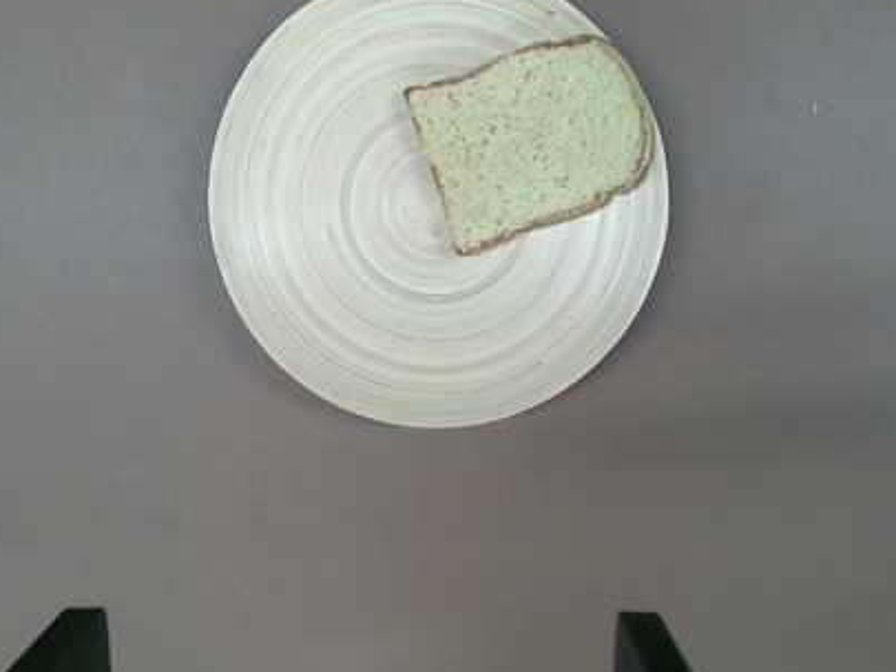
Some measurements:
Q: In the image, does the plate at (401, 330) appear up or down from the bread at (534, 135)?
a. up
b. down
A: b.
Q: Is the bread too wide for a parallel gripper with a 30 centimeters stroke?
a. No
b. Yes
A: a.
